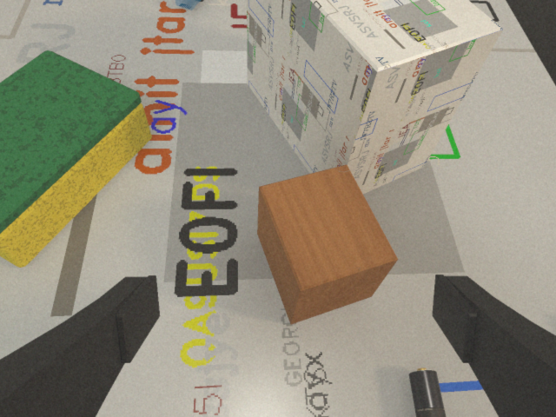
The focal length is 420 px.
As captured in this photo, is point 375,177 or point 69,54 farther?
point 69,54

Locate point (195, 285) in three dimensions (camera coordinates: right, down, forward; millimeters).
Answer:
(-35, 33, 178)

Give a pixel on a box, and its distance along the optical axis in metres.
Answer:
(365, 77), 0.139 metres

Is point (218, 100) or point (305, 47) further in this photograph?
point (218, 100)

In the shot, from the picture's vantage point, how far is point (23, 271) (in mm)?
177

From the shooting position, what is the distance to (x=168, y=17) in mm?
274

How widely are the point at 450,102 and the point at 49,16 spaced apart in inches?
9.77

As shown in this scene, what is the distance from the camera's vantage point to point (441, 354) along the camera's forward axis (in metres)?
0.17

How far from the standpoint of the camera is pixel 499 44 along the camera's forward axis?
281 millimetres

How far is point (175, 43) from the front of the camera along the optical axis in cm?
26.0

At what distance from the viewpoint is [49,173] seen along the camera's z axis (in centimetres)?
16.6

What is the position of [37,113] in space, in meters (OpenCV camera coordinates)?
(-0.103, -0.041, 0.182)

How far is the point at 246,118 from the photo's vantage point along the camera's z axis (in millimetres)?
231

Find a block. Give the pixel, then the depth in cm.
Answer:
[321, 242], 14.7 cm

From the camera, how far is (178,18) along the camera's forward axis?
27.4cm

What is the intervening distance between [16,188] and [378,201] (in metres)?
0.16

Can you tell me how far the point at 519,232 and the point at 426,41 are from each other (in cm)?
11.4

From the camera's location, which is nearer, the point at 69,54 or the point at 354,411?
the point at 354,411

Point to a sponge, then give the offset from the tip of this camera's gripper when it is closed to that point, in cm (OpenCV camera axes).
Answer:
(30,155), offset (-10.4, -4.4, 6.0)

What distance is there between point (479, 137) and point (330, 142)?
0.11 m
